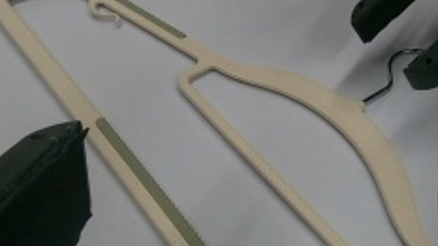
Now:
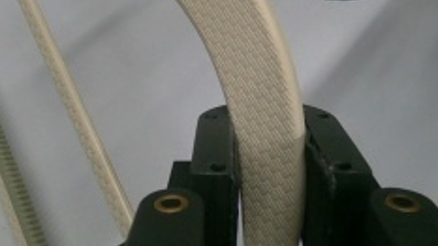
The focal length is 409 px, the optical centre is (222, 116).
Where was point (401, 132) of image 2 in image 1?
out of view
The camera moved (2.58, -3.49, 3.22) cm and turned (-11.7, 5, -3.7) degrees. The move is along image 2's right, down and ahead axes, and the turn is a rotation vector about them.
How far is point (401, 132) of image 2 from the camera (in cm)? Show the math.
Match in image 1: out of view, so can't triangulate
Depth ≈ 19.7 cm
